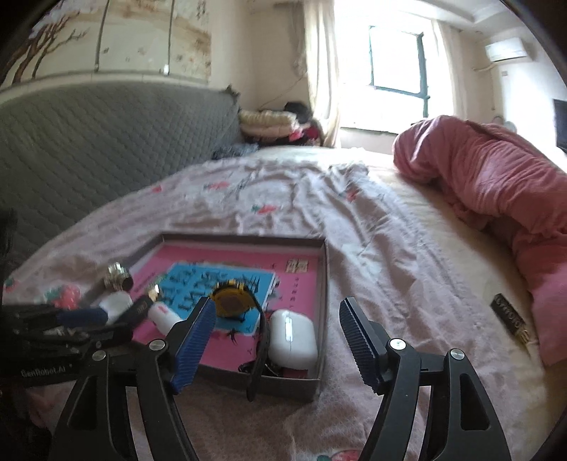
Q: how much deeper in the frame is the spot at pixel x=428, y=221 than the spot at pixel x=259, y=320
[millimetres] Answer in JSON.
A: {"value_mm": 234}
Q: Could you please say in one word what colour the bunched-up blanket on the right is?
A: Pink
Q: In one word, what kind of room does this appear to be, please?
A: Bedroom
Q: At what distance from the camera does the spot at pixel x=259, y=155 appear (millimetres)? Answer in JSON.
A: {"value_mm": 1358}
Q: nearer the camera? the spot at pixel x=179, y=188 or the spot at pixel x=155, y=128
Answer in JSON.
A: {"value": "spot at pixel x=179, y=188"}
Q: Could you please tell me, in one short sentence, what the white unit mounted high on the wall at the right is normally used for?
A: It is normally used to cool or heat the air in a room.
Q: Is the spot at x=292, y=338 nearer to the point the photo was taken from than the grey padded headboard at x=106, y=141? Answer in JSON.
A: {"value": true}
